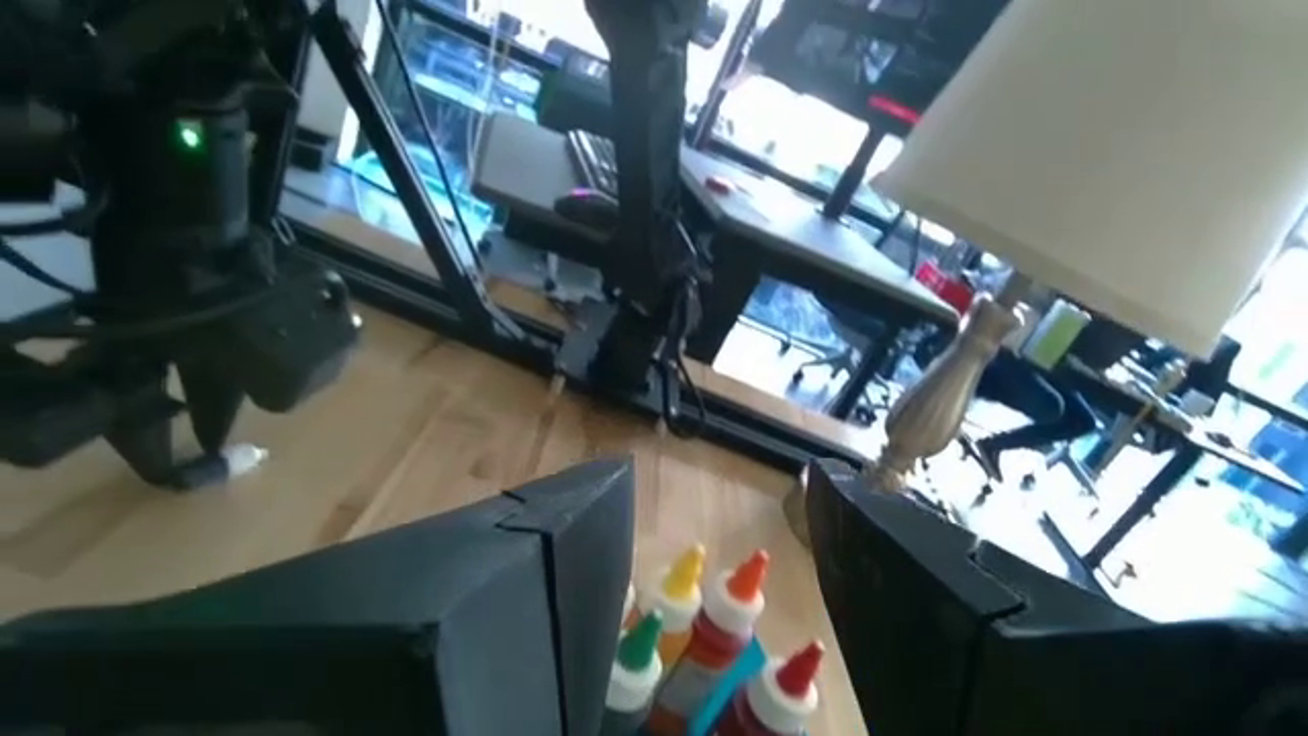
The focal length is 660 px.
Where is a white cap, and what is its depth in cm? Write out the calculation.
Location: (732, 614)
Edge pixels: (710, 587), (755, 622)
Size in the image = √((755 − 710)² + (622 − 587)²) = 57 px
Real size ≈ 2.7 cm
Distance = focal length × real size / size in the image = 660 × 2.7 / 57 = 31.3 cm
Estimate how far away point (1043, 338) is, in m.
2.219
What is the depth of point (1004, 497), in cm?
317.1
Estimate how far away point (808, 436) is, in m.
0.708
